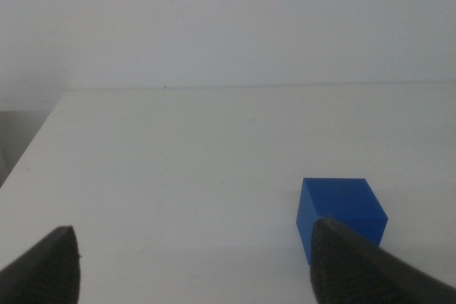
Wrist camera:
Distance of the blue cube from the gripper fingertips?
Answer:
It measures 21 cm.
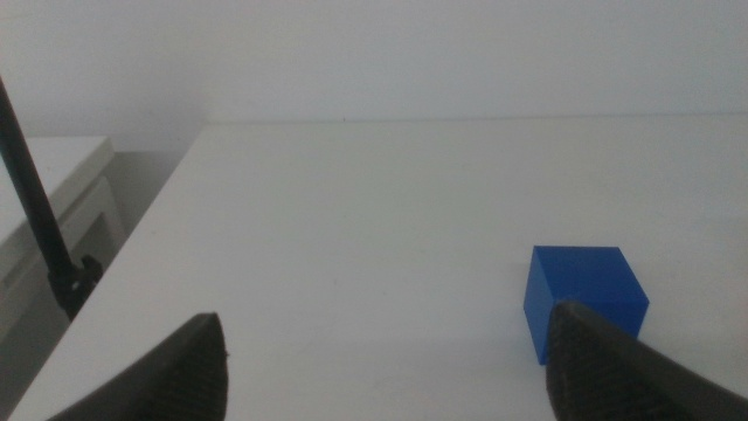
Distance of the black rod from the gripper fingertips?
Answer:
It measures 40 cm.
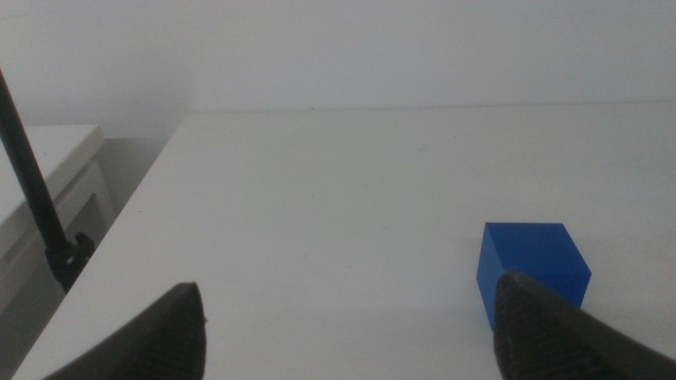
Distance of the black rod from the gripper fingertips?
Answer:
It measures 41 cm.
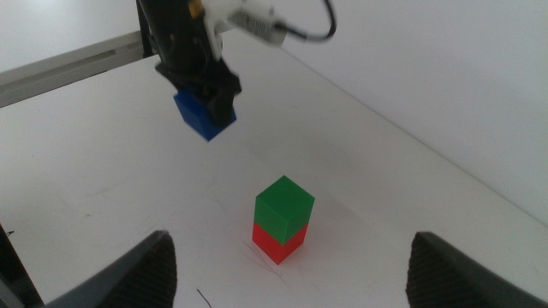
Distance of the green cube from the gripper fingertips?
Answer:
It measures 31 cm.
